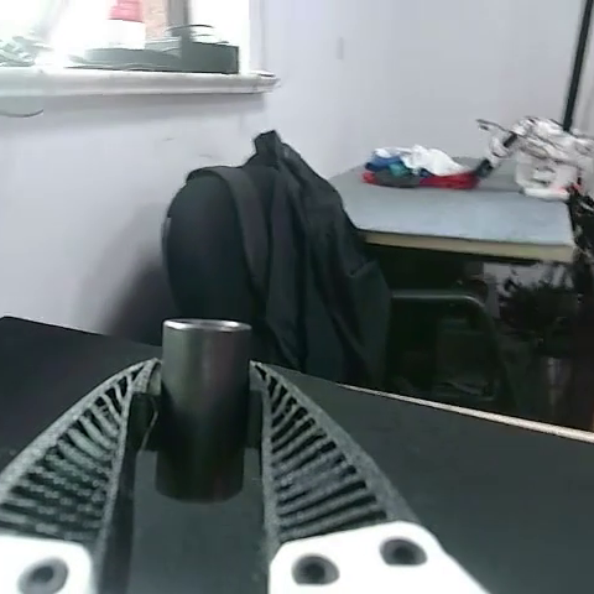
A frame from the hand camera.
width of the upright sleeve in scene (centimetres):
2
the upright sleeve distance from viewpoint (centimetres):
12
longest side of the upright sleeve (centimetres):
4
